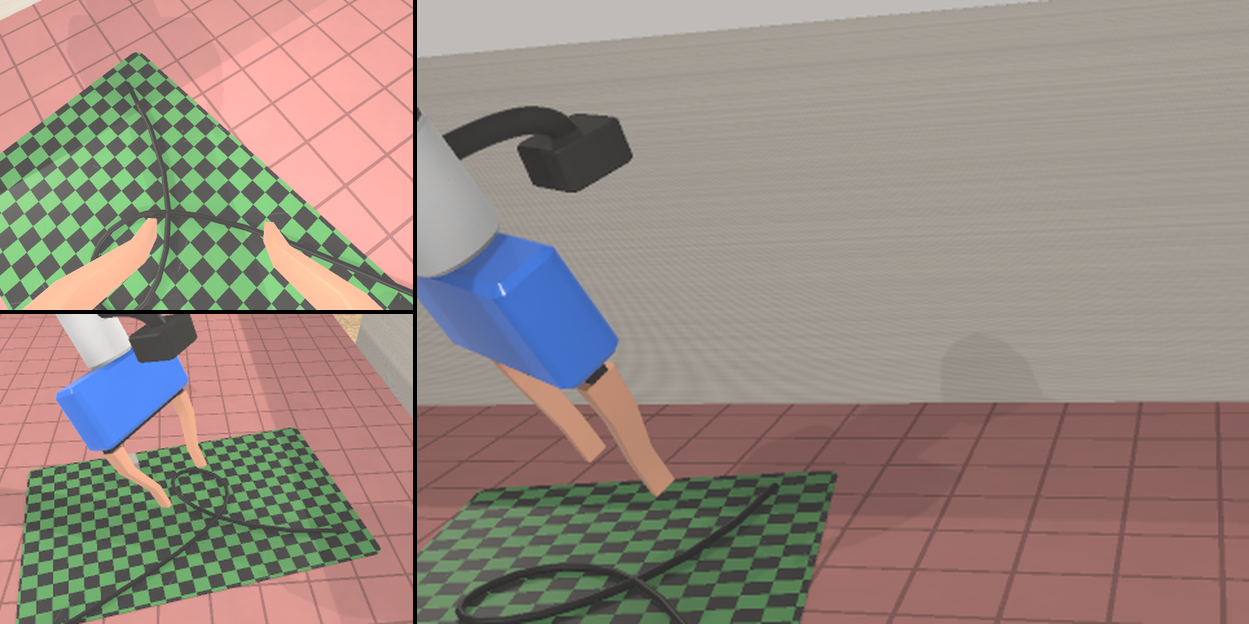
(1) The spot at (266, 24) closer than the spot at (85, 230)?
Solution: no
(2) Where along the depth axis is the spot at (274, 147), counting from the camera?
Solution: about 26.1 cm
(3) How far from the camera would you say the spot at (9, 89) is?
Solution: about 30.1 cm
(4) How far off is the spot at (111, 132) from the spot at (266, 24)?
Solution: about 23.4 cm
